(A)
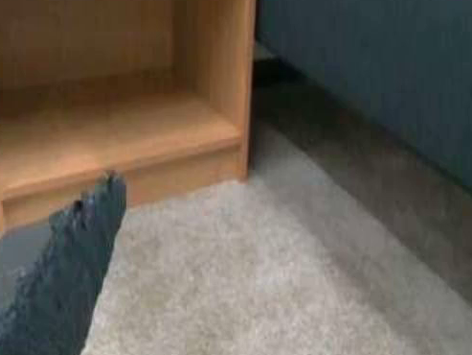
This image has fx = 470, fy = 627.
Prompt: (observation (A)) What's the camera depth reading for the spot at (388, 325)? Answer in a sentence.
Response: Seen from the camera, the spot at (388, 325) lies at a depth of 592mm.

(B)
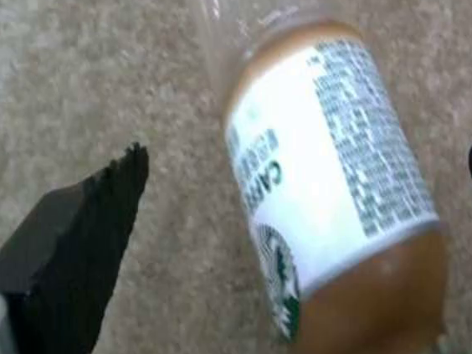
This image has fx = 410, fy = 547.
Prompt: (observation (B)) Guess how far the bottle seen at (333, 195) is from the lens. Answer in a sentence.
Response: In camera coordinates, the bottle seen at (333, 195) has a depth of 101mm.

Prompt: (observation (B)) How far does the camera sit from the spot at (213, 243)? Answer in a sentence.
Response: Relative to the camera, the spot at (213, 243) sits at a depth of 157mm.

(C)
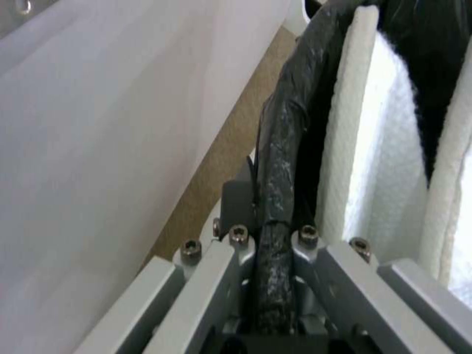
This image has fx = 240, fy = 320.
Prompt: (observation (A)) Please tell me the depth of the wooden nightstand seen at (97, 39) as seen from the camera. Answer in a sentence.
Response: The distance between the camera and the wooden nightstand seen at (97, 39) comes out to 926mm.

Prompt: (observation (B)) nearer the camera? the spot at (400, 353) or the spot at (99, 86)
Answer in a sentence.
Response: In the comparison between the spot at (400, 353) and the spot at (99, 86), the closer to the camera is the spot at (400, 353).

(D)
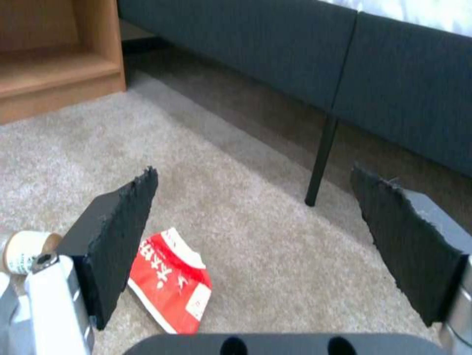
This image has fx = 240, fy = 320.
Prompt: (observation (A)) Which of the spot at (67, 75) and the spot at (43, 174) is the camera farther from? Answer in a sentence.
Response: Comparing how far the spot at (67, 75) and the spot at (43, 174) are from the camera, the farther is the spot at (67, 75).

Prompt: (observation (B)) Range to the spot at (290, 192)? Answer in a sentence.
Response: The spot at (290, 192) has a depth from the camera of 106mm.

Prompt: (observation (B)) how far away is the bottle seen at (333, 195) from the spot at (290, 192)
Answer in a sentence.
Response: The spot at (290, 192) and the bottle seen at (333, 195) are 12mm apart.

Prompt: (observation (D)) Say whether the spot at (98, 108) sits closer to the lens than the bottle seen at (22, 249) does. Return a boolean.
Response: False

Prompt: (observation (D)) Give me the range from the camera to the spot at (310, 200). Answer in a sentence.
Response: The spot at (310, 200) is at a depth of 587mm.

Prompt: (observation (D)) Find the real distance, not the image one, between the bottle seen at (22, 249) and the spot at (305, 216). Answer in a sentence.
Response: Measured in 3D, the distance from the bottle seen at (22, 249) to the spot at (305, 216) is 527mm.

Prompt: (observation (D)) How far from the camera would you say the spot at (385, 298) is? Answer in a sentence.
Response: The depth of the spot at (385, 298) is 448mm.

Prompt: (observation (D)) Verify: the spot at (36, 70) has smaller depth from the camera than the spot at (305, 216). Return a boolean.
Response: False

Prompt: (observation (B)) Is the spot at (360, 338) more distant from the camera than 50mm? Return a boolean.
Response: True

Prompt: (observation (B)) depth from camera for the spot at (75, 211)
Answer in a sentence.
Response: The scene depth at the spot at (75, 211) is 94mm.

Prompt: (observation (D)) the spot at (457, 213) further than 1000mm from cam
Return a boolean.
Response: False

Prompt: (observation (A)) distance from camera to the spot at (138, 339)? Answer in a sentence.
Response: Along the camera's viewing axis, the spot at (138, 339) is 560mm out.

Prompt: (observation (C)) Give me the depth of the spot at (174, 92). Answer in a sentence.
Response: Seen from the camera, the spot at (174, 92) lies at a depth of 356mm.

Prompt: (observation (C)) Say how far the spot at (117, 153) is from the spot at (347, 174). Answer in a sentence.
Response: The distance from the spot at (117, 153) to the spot at (347, 174) is 265mm.

